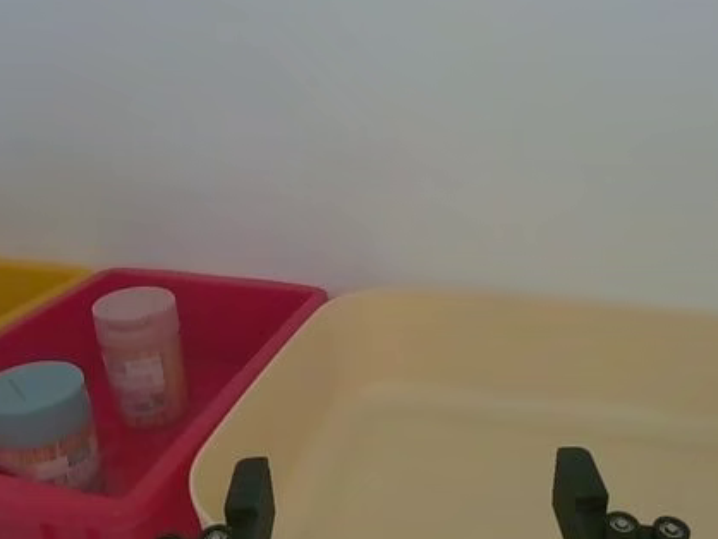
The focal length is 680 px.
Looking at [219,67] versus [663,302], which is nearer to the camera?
[663,302]

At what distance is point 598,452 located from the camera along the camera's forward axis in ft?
1.304

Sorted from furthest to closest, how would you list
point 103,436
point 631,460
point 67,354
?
point 67,354, point 103,436, point 631,460

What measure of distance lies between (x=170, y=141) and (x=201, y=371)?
16.4 centimetres

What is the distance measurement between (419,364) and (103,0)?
12.46 inches

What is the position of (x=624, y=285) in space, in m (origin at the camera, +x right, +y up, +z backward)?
(0.166, -0.010, -0.419)

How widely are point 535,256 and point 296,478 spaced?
20.2 centimetres

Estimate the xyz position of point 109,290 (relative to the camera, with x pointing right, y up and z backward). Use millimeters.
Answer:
(-184, -16, -505)

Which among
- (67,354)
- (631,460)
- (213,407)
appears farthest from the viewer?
(67,354)

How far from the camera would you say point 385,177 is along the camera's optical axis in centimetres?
44.5

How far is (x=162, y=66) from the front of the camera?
0.464 m

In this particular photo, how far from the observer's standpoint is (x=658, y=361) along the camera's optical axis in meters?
0.415

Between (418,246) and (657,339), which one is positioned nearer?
(657,339)

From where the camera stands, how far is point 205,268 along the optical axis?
50.7 cm

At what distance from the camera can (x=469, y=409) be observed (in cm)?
44.3

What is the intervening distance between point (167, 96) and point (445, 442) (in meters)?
0.295

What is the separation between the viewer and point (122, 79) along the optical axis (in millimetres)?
476

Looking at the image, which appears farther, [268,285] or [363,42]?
[268,285]

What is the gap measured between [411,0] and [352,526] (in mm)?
299

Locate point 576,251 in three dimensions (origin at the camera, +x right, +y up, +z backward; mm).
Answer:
(136, 11, -423)

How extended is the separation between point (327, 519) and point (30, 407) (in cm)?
16.1

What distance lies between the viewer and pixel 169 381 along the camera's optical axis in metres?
0.425

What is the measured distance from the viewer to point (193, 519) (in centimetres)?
29.9
